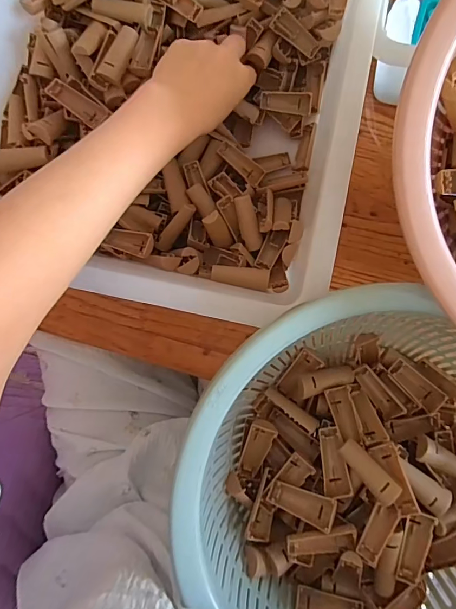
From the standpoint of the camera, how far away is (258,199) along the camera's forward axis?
38.8 cm

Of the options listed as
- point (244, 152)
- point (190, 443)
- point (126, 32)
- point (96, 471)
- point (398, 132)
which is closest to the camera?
point (398, 132)

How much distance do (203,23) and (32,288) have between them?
28.9cm

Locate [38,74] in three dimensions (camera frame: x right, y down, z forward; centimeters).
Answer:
(-16.7, -20.5, 36.0)

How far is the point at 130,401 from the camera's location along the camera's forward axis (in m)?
0.464

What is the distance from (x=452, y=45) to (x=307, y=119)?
0.208m

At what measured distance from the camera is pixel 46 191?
24.4 centimetres

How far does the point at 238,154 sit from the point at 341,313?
0.654 feet

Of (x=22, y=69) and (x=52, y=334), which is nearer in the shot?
(x=22, y=69)

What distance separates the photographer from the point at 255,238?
369 millimetres

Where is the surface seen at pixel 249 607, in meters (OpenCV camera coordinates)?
(0.017, 0.209, 0.318)

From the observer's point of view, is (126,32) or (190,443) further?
(126,32)

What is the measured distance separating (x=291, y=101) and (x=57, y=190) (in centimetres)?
25.7

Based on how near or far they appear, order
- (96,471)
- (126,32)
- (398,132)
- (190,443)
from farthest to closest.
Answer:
(96,471) → (126,32) → (190,443) → (398,132)

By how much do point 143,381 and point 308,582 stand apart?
9.50 inches

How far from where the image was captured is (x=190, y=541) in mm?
277

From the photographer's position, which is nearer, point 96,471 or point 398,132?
point 398,132

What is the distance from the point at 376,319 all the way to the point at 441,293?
0.164 meters

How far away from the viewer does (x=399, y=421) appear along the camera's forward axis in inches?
14.20

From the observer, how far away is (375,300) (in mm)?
264

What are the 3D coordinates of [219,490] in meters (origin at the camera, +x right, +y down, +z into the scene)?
(-0.005, 0.138, 0.337)

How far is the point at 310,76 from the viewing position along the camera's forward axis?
39.6 centimetres

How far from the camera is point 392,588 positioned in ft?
1.069
